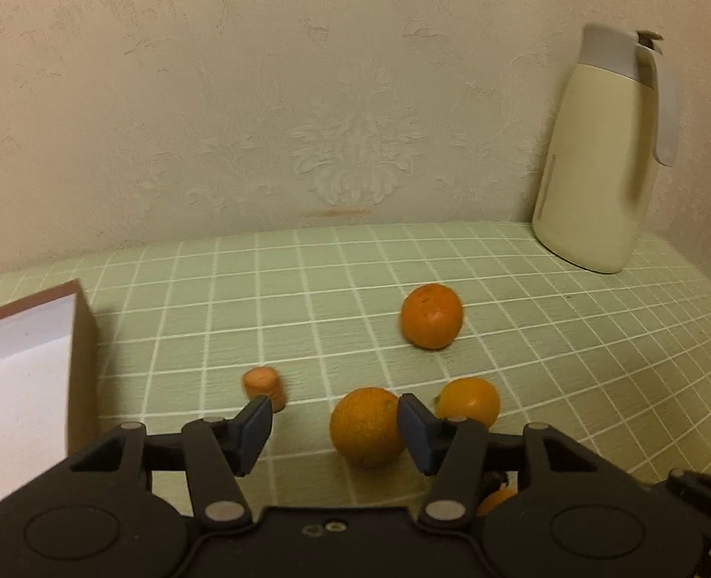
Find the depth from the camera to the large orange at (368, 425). about 0.158m
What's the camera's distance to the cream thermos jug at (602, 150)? about 0.291m
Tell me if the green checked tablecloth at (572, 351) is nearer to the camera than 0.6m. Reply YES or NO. YES
